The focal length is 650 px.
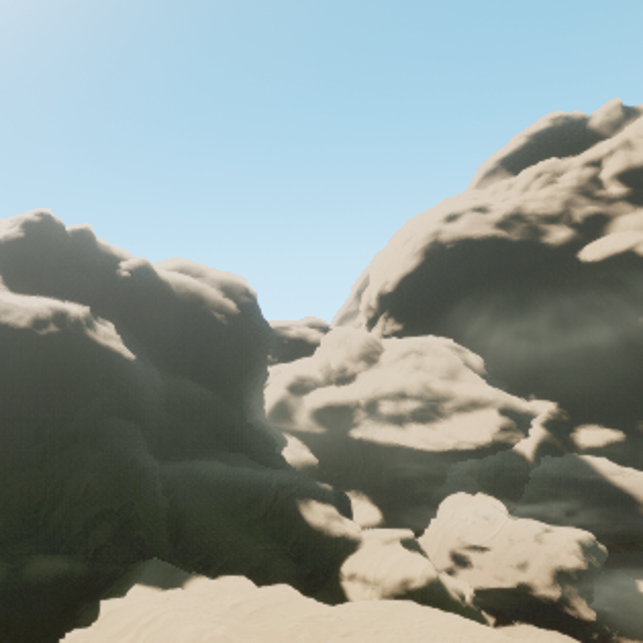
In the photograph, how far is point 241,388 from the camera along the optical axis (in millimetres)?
65816

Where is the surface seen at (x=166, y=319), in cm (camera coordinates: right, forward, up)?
(-1602, 6483, 4)

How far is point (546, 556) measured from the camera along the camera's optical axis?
2368 inches

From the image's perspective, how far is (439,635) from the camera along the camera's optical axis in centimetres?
3212

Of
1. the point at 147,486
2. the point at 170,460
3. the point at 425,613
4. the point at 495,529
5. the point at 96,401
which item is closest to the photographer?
the point at 425,613

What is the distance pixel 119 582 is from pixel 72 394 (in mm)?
13530

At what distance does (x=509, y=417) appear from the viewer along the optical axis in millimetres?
81994

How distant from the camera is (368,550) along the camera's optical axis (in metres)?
45.7

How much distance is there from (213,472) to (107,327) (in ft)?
46.8

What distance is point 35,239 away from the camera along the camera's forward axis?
55.1m

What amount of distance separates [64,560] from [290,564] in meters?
16.5

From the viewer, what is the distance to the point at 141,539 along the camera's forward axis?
128ft

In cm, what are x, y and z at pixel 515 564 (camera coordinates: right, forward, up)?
(1601, 5855, -2107)

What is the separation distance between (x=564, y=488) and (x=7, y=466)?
2634 inches

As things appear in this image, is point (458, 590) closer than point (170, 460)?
Yes

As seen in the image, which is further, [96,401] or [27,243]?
[27,243]

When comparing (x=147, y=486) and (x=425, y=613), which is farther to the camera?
(x=147, y=486)

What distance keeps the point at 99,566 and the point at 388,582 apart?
1840 centimetres

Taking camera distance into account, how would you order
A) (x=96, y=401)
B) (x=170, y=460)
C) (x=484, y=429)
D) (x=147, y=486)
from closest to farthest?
(x=147, y=486) → (x=96, y=401) → (x=170, y=460) → (x=484, y=429)

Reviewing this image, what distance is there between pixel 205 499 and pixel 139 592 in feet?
53.8

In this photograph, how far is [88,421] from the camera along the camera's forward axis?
44.5 meters

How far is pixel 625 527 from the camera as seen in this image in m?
76.7

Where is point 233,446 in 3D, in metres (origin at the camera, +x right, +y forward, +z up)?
(-8.51, 60.29, -11.89)
